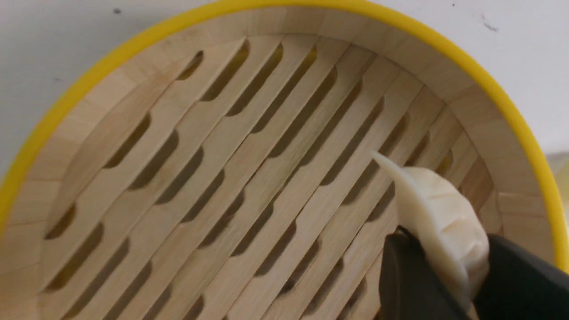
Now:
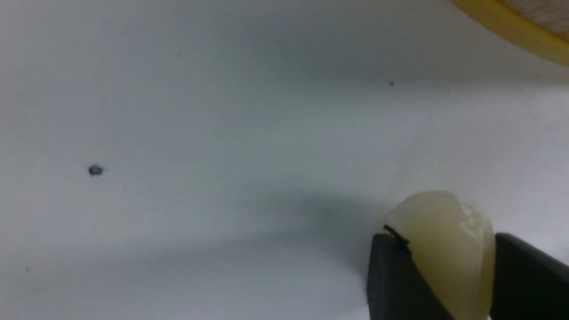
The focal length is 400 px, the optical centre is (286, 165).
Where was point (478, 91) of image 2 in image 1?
out of view
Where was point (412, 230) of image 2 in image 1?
moved
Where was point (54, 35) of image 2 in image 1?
out of view
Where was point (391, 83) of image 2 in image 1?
out of view
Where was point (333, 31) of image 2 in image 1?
out of view
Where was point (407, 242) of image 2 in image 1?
on the gripper
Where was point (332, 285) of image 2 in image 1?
out of view
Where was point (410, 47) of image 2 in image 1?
out of view
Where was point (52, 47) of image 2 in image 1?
out of view
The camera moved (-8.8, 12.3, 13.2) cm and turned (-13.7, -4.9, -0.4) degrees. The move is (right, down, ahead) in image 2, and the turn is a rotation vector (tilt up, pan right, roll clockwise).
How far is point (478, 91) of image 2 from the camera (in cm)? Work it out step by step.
Match in image 1: out of view, so can't triangulate
Estimated depth ≈ 11.8 cm
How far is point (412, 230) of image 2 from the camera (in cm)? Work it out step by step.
Match in image 1: it moved, so can't triangulate
Estimated depth ≈ 11.2 cm
